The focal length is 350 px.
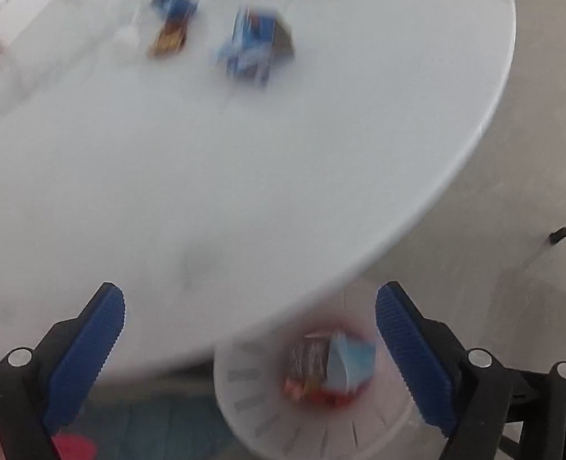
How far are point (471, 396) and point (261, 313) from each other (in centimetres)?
15.4

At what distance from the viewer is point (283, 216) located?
0.227m

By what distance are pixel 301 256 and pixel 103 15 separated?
0.506 m

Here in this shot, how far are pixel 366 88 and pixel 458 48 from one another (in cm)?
10.1

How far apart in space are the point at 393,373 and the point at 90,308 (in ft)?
1.542

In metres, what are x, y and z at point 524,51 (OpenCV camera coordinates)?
(1.049, -0.701, 1.050)

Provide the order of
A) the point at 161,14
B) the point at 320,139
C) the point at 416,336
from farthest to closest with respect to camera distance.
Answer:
the point at 161,14 > the point at 320,139 > the point at 416,336

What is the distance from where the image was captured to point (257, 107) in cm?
26.6

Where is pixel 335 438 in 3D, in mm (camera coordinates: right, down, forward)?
(78, 288, 412)

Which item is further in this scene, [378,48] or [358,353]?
[358,353]

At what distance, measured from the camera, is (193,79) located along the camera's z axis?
29.8cm

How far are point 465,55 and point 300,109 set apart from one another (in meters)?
0.157

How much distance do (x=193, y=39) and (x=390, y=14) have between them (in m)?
0.210

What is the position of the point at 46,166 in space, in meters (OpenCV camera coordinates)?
(-0.256, -0.063, 0.308)

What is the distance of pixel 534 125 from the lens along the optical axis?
0.949m

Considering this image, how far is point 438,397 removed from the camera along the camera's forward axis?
0.072 metres

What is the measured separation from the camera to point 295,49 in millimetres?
282

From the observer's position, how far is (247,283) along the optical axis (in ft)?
0.710

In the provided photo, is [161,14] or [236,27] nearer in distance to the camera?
[236,27]

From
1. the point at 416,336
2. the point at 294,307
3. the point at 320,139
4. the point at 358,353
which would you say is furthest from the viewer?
the point at 358,353

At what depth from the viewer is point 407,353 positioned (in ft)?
0.300

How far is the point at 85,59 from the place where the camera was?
0.374 metres

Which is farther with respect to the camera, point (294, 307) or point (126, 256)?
point (126, 256)
